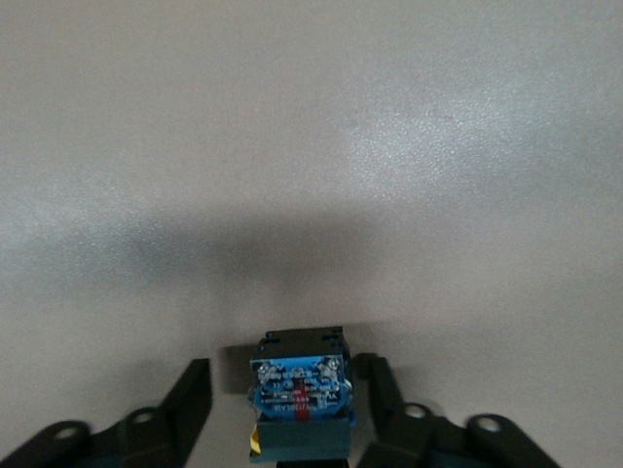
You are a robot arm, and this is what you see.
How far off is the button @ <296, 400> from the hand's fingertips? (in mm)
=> Something like 32 mm.
